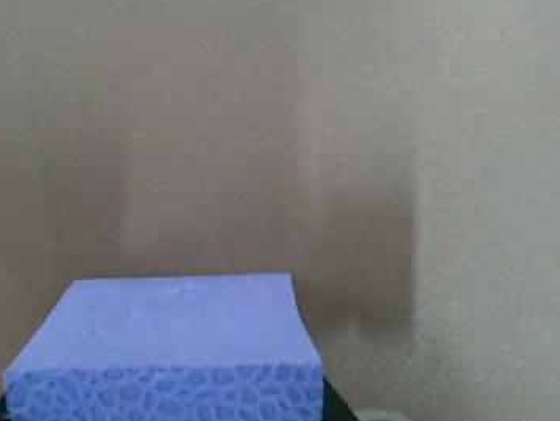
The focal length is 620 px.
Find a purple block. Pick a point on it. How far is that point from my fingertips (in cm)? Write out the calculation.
Where the fingertips would meet: pixel (175, 392), depth ~ 16.4 cm
Purple block: pixel (165, 394), depth ~ 11.4 cm
Forward = object depth - fingertip depth = 11.4 - 16.4 = -5.0 cm
Right of the fingertips ~ 0.1 cm
Down from the fingertips ~ -1.9 cm
Straight-line distance = sqrt(forward**2 + right**2 + down**2) = sqrt((-5.0)**2 + 0.1**2 + (-1.9)**2) = 5.3 cm
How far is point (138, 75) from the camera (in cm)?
17.0
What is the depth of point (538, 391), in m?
0.163
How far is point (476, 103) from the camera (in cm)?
15.8
